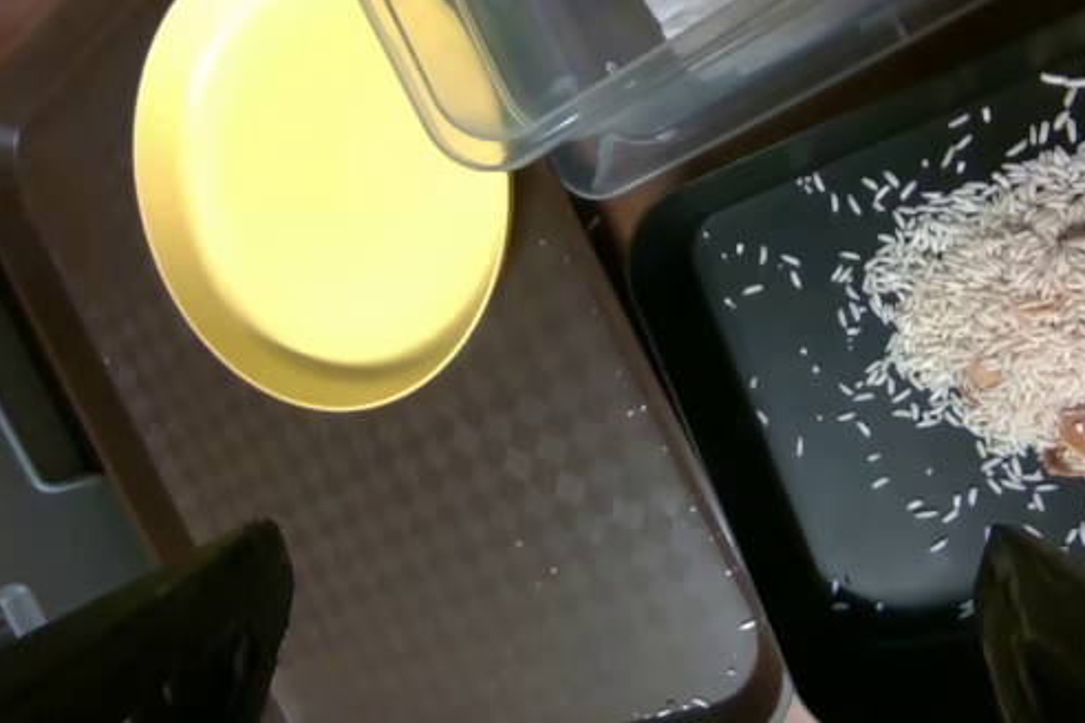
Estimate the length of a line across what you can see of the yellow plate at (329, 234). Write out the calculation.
Real size ≈ 18.7 cm
Edges: (168, 14), (440, 370)
Size in the image = √((440 − 168)² + (370 − 14)²) = 448 px
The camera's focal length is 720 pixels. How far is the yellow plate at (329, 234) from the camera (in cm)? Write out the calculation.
Depth = focal length × real size ÷ size in the image = 720 × 18.7 ÷ 448 = 30.1 cm
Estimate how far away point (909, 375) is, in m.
0.233
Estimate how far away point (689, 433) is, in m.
0.256
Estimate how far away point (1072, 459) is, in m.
0.220
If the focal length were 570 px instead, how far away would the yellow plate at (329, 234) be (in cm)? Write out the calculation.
Depth = focal length × real size ÷ size in the image = 570 × 18.7 ÷ 448 = 23.8 cm
